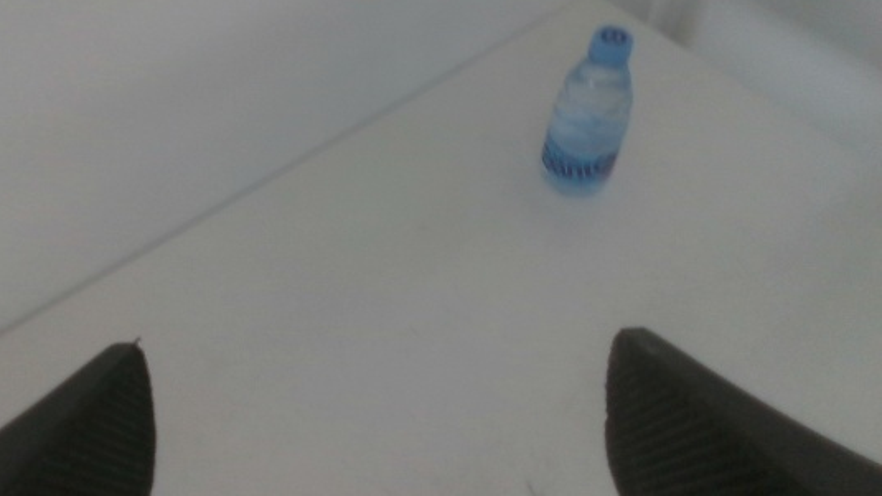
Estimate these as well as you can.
Is the bottle narrow enough to fit in the gripper, which opens to 2.6 cm?
A) No
B) Yes
-> A) No
The spot occupied by the bottle at (594, 102) is where the cap at (612, 42) needs to end up; what move in the camera's left/right, up/down and forward/back directions gets it there?
A) 0.6 cm to the left, 4.4 cm up, 2.5 cm forward
B) 0.6 cm to the left, 4.4 cm down, 2.5 cm forward
-> B) 0.6 cm to the left, 4.4 cm down, 2.5 cm forward
